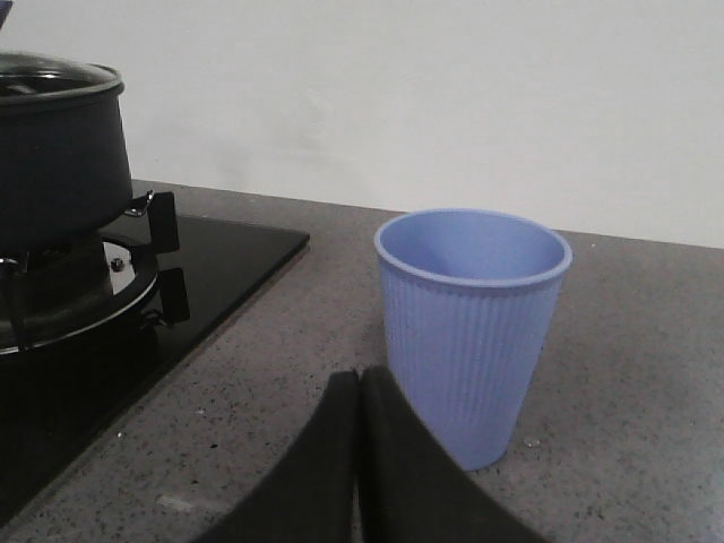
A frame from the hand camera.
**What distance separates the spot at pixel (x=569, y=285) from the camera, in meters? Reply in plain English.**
Estimated at 0.436 meters.

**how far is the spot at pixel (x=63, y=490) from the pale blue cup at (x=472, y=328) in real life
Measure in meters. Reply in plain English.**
My estimate is 0.194 meters.

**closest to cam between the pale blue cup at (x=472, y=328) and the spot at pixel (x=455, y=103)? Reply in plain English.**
The pale blue cup at (x=472, y=328).

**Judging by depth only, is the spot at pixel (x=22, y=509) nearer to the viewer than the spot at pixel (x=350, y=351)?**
yep

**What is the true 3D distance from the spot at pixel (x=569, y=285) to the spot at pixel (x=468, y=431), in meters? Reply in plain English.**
The distance is about 0.230 meters.

